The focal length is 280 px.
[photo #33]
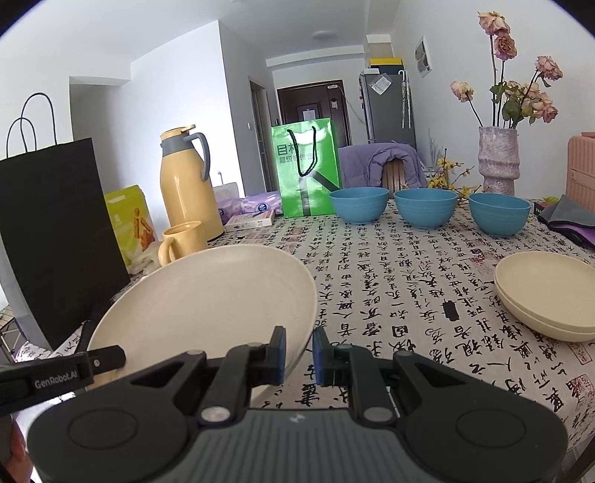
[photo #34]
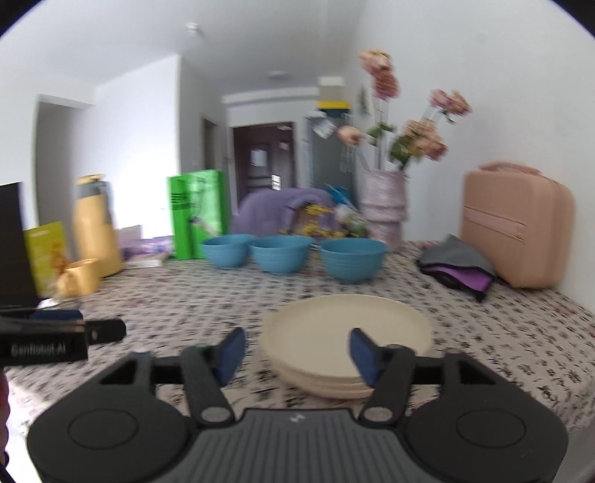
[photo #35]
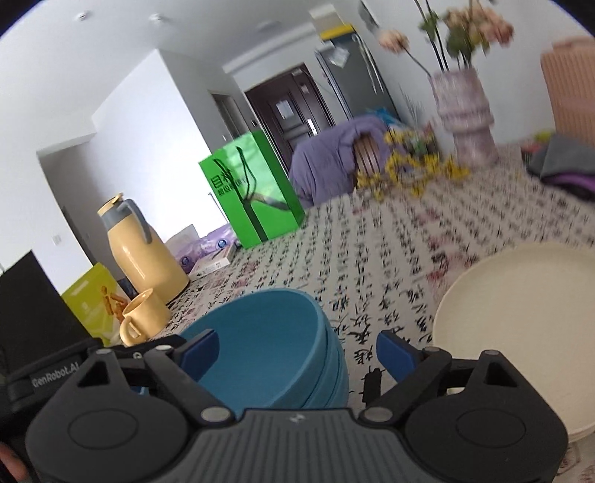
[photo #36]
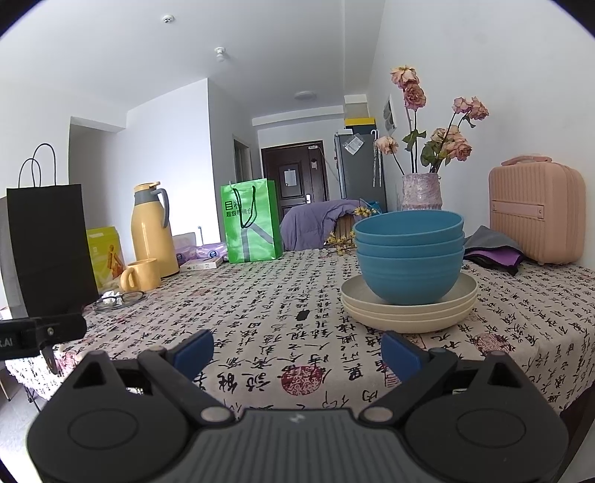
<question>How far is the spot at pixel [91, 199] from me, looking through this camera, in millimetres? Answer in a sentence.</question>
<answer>The spot at pixel [91, 199] sits about 3314 mm away.</answer>
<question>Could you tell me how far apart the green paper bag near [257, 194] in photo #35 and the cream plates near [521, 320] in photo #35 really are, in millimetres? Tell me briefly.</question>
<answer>roughly 622 mm</answer>
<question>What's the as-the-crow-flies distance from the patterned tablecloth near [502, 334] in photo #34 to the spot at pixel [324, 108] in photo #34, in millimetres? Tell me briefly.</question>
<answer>Best guess: 3541 mm.</answer>
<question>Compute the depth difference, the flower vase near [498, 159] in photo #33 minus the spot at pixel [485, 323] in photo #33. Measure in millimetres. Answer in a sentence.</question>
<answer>It's 320 mm farther away.</answer>
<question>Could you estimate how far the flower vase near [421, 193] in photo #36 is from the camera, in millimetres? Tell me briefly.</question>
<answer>Somewhere near 779 mm.</answer>
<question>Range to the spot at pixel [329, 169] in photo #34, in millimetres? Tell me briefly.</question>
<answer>Looks like 3262 mm.</answer>
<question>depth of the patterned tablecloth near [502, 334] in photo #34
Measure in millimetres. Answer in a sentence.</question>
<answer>That's 322 mm.</answer>
